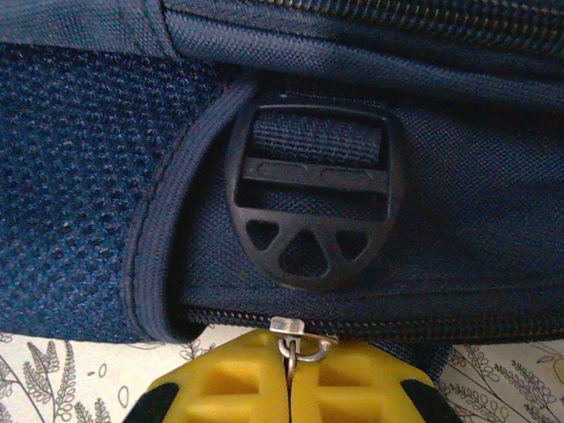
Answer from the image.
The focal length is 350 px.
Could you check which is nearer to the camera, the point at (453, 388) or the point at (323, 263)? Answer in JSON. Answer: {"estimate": "point at (323, 263)"}
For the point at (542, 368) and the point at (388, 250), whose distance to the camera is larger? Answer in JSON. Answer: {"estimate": "point at (542, 368)"}
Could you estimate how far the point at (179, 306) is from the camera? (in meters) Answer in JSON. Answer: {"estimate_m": 0.071}
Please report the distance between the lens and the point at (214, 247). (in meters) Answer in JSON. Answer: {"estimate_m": 0.071}
